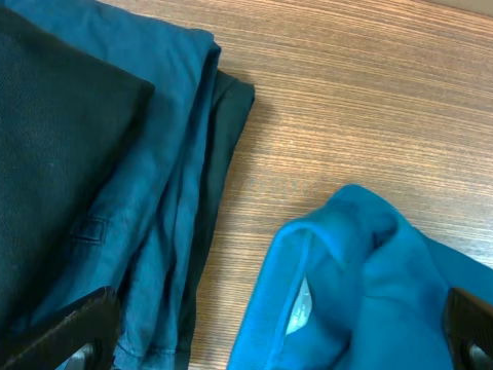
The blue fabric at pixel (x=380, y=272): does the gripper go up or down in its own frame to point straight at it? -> down
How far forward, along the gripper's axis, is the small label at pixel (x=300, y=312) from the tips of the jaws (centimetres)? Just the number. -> 11.2
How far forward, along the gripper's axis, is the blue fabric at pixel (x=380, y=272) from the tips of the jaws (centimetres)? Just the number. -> 12.9
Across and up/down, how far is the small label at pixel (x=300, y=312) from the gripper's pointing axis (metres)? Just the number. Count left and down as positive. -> (-0.013, 0.123)
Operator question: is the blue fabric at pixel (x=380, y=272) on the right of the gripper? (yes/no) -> Yes
